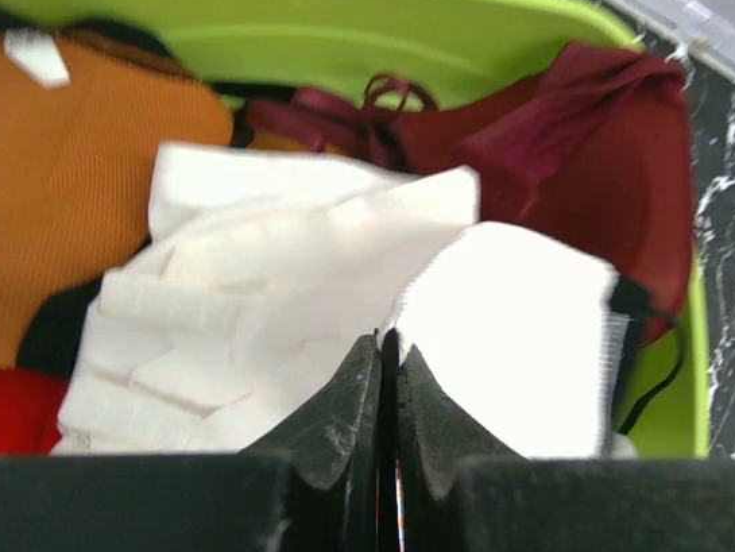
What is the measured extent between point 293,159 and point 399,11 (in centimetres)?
9.8

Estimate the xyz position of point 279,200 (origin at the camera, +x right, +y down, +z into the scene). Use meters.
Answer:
(-0.031, -0.027, 0.214)

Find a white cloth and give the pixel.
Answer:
(240, 286)

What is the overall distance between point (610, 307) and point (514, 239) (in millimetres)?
44

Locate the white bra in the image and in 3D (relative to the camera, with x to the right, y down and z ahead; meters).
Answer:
(517,342), at (0.044, 0.019, 0.167)

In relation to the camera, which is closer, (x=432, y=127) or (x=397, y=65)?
(x=432, y=127)

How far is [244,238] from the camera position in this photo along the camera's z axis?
0.709 ft

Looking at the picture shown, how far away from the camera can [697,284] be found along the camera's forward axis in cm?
27.9

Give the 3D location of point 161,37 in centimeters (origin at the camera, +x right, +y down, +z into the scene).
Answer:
(-8.9, -10.3, 25.7)

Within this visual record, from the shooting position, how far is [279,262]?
213 millimetres

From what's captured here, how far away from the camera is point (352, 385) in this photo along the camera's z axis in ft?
0.35

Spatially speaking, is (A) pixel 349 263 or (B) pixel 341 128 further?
(B) pixel 341 128

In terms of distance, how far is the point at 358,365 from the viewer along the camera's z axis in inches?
4.68

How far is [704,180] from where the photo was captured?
1.278ft

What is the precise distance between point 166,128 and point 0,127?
0.201ft

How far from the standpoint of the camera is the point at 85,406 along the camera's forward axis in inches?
8.45

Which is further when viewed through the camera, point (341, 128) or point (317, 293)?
point (341, 128)

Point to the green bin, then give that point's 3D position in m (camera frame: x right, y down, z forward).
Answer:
(281, 11), at (-0.037, -0.115, 0.255)

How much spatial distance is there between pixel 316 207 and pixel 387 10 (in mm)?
111

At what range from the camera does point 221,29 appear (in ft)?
0.85
